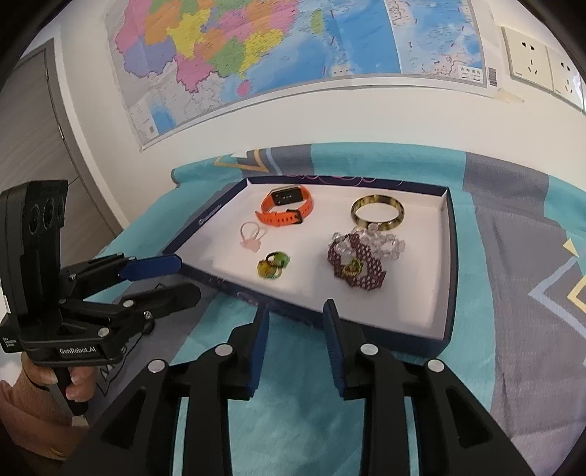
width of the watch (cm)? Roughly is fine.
Roughly 7 cm.
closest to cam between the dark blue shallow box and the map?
The dark blue shallow box sits closer.
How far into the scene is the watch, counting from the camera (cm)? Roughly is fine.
Maybe 29 cm.
